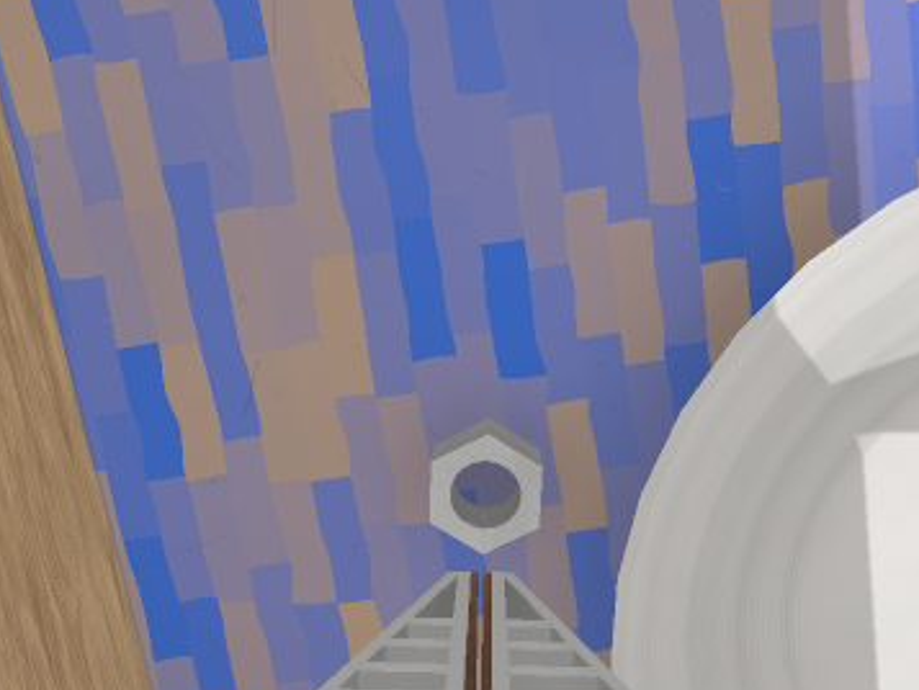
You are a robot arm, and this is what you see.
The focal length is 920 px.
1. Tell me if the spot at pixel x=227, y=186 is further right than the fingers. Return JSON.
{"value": false}
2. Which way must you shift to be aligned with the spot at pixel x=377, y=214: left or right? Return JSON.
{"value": "left"}
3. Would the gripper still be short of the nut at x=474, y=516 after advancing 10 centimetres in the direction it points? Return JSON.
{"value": false}
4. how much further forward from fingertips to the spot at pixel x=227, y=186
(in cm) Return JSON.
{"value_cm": 8.4}
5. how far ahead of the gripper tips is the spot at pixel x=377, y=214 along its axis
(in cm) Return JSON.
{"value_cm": 8.3}
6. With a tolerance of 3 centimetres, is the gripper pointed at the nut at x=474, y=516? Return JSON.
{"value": true}
